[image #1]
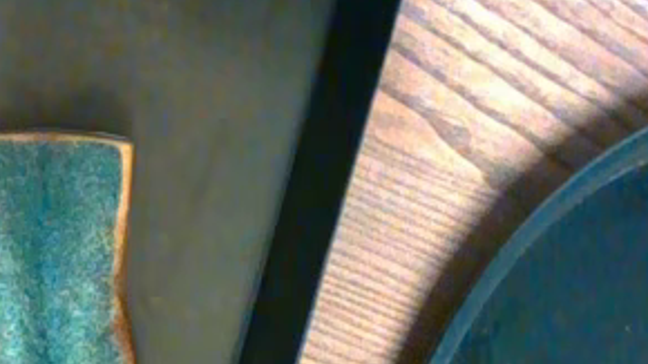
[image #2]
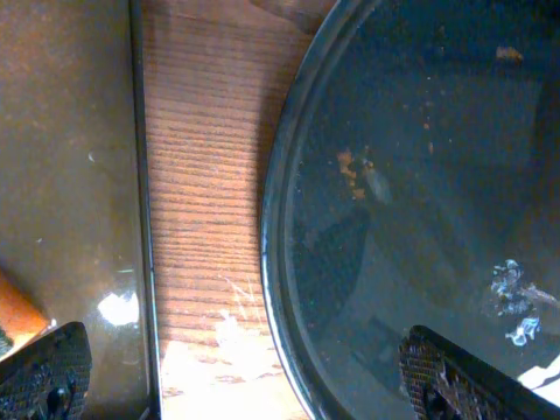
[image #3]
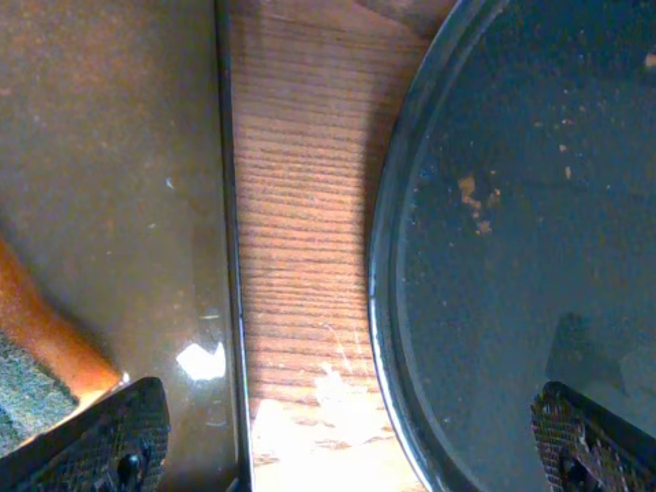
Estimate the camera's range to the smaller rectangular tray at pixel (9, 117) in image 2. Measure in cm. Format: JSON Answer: {"result_cm": 15.6}
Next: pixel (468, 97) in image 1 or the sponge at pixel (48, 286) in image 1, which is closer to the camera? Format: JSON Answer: {"result": "sponge at pixel (48, 286) in image 1"}
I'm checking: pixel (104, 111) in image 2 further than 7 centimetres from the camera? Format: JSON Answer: {"result": true}
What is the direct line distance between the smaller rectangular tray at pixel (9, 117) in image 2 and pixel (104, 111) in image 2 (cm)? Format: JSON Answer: {"result_cm": 4.0}
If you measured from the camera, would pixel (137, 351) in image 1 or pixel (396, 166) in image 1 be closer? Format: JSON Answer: {"result": "pixel (137, 351) in image 1"}
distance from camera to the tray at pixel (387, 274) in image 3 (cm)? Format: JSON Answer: {"result_cm": 17.7}
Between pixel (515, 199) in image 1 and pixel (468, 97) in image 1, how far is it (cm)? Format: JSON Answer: {"result_cm": 4.4}
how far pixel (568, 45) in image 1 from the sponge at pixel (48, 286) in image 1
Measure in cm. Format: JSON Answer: {"result_cm": 21.6}
